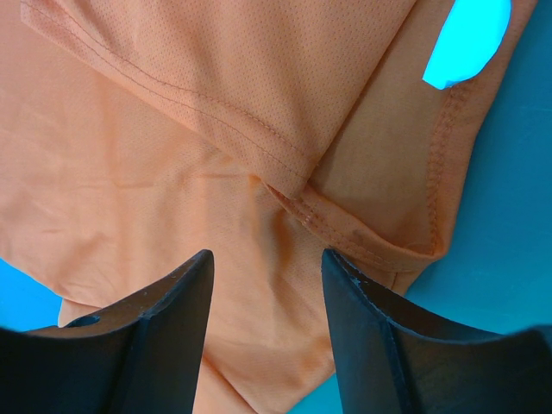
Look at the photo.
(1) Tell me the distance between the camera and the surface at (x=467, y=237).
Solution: 0.126 m
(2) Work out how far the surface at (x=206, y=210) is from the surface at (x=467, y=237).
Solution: 0.117 m
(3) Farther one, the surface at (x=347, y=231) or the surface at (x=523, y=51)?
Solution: The surface at (x=347, y=231)
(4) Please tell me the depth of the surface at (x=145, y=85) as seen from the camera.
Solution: 0.147 m
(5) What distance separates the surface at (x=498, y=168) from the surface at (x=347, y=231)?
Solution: 0.057 m
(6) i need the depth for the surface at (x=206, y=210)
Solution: 0.171 m
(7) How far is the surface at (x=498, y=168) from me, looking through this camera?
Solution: 0.113 m
